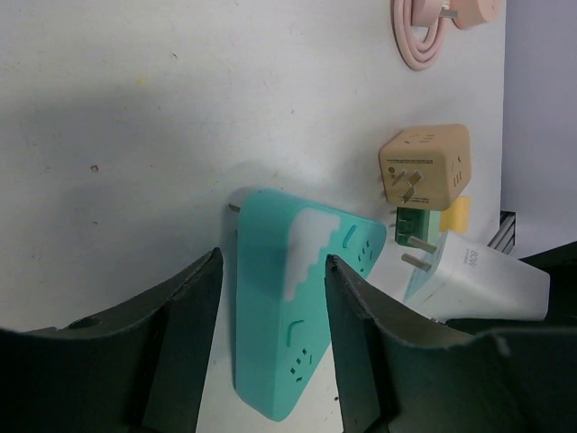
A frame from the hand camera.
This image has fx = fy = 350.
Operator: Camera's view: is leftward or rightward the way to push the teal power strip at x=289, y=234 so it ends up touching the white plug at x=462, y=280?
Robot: rightward
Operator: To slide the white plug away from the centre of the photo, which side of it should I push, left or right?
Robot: left
